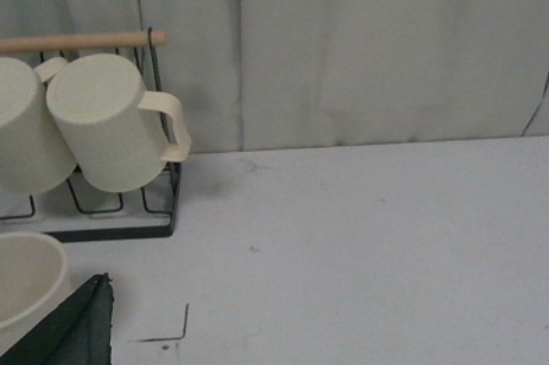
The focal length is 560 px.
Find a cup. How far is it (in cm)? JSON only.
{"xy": [101, 105], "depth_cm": 41.8}
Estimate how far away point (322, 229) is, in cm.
52.4
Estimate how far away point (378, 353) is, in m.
0.402
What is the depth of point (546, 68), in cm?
59.2
